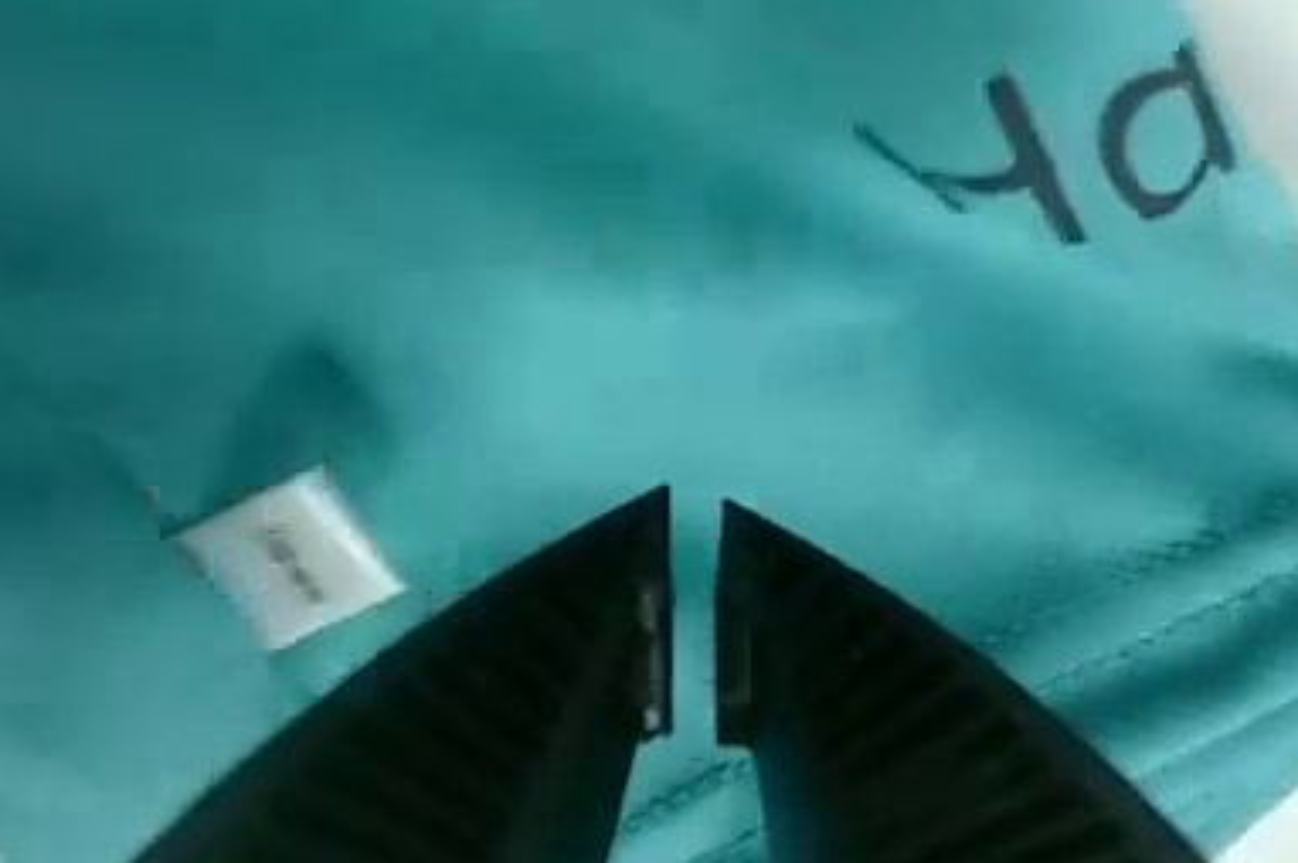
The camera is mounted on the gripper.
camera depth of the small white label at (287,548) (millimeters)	166
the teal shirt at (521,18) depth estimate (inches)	6
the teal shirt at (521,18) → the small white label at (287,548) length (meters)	0.06
